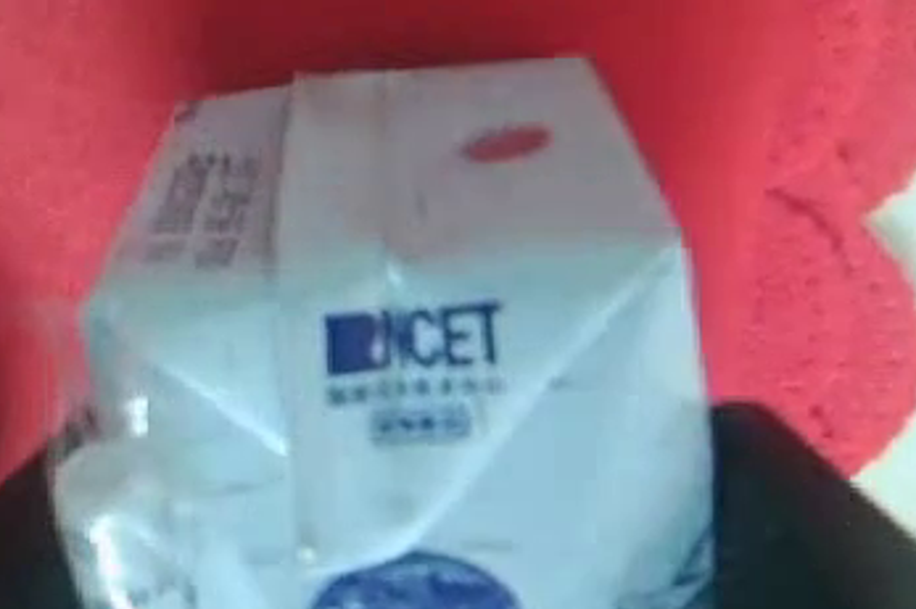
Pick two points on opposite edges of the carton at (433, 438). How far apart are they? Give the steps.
Physical size ≈ 4.5 cm
Endpoints: (77, 438), (708, 438)
Size in pixels = 708 − 77 = 631 px
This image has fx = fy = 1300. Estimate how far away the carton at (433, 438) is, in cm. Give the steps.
Depth = focal length × physical size ÷ size in pixels = 1300 × 4.5 ÷ 631 = 9.3 cm
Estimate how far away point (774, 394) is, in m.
0.154
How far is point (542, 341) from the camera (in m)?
0.088
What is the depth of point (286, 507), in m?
0.088
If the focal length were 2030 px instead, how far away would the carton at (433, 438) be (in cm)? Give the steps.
Depth = focal length × physical size ÷ size in pixels = 2030 × 4.5 ÷ 631 = 14.5 cm
